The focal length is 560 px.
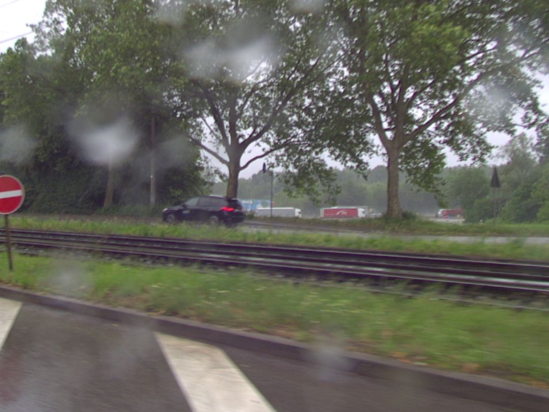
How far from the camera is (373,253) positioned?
1330 centimetres

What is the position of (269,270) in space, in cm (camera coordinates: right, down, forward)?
(-12, 114, 1039)

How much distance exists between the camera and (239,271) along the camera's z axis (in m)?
10.7

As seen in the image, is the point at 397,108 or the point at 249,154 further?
the point at 249,154

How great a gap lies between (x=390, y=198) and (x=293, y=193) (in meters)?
11.8

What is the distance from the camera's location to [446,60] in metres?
25.6

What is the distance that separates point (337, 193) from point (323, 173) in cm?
169

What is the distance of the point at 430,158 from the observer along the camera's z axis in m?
31.2

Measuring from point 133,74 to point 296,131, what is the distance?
454 inches

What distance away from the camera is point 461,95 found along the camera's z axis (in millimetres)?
29613

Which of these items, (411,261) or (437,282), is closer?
(437,282)

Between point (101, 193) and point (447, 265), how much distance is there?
34.3 meters

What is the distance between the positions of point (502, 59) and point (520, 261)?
19.0 meters

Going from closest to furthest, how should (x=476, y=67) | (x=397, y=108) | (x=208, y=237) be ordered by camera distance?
(x=208, y=237)
(x=476, y=67)
(x=397, y=108)

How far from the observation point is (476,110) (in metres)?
31.2

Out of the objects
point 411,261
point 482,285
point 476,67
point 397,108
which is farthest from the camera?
point 397,108

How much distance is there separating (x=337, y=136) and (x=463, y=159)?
24.1ft

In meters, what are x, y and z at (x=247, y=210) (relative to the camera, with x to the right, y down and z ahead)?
(-1.34, 0.21, 27.02)

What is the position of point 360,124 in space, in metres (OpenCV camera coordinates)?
(4.56, -4.27, 30.94)

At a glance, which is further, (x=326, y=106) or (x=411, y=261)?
(x=326, y=106)

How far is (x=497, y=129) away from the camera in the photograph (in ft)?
99.8

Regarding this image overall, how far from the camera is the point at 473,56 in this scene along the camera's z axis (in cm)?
2958

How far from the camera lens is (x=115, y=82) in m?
30.7
